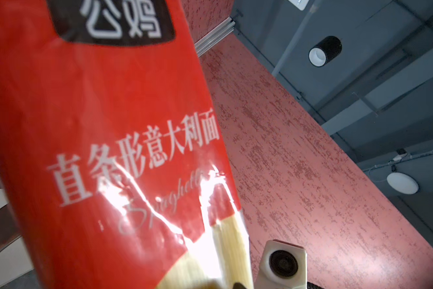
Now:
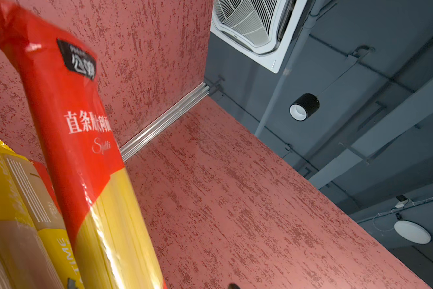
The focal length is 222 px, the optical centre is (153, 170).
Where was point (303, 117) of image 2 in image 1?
[322, 63]
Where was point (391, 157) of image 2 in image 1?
[402, 110]
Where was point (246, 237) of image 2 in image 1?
[255, 169]
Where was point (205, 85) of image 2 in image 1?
[231, 20]
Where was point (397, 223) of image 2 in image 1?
[390, 175]
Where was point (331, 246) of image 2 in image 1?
[327, 179]
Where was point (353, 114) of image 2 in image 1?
[375, 62]
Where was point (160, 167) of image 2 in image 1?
hidden
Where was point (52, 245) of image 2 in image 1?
hidden
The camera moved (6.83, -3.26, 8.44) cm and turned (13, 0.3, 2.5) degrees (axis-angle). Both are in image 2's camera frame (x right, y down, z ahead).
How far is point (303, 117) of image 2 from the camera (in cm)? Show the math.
In image 1: (322, 63)
Lens distortion: small, but non-square pixels can throw off triangulation
Estimated depth ≈ 187.6 cm
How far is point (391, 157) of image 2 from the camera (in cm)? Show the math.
In image 1: (402, 110)
Lens distortion: small
With the camera's turn undone = (402, 110) rotated by (-13, -0.3, -2.5) degrees = (388, 152)
Shift in y = 152 - 157 = -5 px, too small to triangulate
Estimated depth ≈ 234.0 cm
